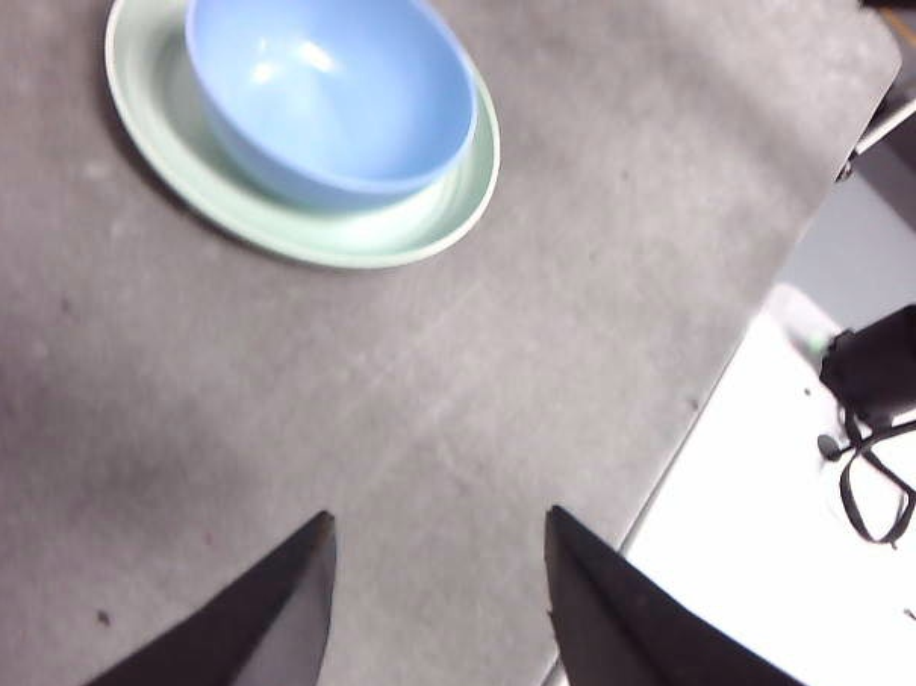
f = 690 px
- in-plane offset from the tool axis to the bowl located at (333, 91): 6 cm to the left, 8 cm up
- forward gripper travel left to the bowl located at (333, 91): 30 cm
